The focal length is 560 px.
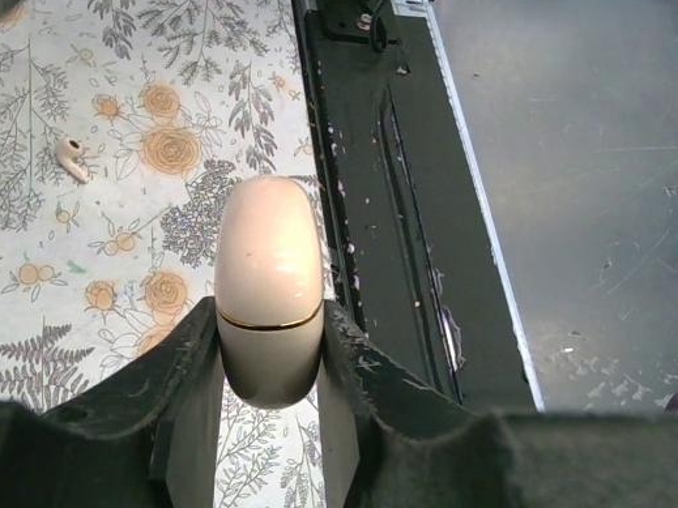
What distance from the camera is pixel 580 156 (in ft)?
1.751

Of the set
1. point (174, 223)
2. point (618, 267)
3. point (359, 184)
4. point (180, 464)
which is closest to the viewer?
point (180, 464)

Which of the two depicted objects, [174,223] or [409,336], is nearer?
[174,223]

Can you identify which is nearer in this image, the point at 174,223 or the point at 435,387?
the point at 174,223

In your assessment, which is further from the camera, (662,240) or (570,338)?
(662,240)

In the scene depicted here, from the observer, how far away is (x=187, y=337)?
110mm

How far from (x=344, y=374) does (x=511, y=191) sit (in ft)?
1.382

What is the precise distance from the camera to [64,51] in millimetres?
383

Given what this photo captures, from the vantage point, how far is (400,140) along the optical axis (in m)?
0.464

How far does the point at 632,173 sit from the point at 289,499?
43.3 centimetres

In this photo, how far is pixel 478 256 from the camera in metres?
0.445

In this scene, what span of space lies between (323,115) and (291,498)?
0.924 feet

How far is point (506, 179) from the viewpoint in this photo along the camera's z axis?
1.601 ft

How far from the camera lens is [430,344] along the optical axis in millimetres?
403

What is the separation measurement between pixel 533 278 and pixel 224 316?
0.388 m

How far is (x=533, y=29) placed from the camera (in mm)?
583

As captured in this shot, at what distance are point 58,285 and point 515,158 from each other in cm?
38.0

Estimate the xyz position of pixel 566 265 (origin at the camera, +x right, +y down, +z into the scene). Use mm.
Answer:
(182, 9, 476)

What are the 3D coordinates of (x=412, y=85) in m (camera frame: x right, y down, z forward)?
(0.062, -0.146, 0.490)

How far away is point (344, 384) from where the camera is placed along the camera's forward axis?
9.1cm

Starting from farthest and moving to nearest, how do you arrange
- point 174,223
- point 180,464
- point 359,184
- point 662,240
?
point 662,240
point 359,184
point 174,223
point 180,464

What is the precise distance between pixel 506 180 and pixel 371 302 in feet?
0.573

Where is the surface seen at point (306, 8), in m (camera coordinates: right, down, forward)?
(-0.029, -0.215, 0.485)
